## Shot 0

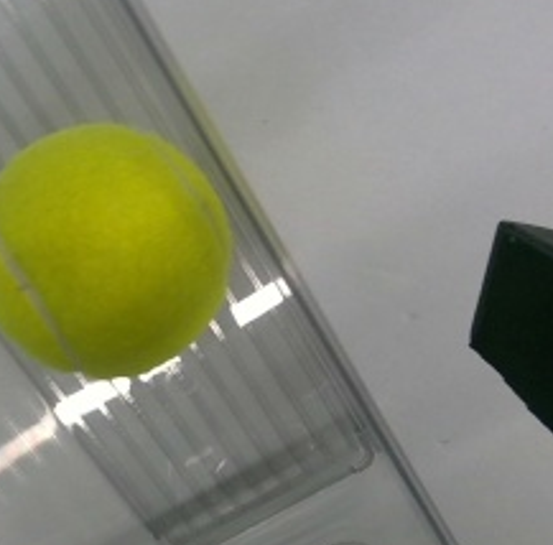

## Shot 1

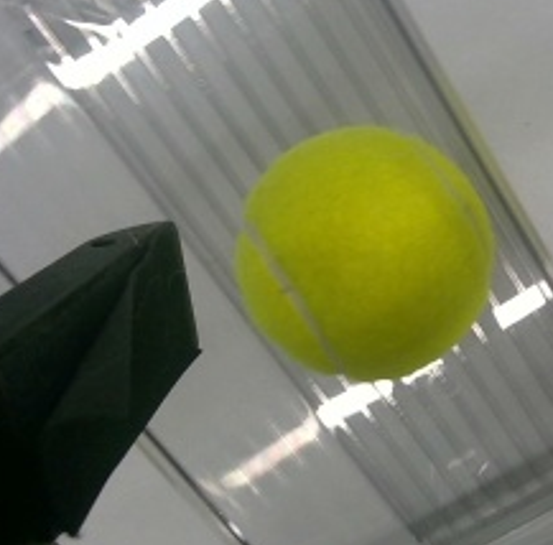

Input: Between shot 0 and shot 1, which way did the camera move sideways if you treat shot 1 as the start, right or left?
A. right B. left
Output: A.
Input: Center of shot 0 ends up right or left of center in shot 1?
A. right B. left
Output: A.
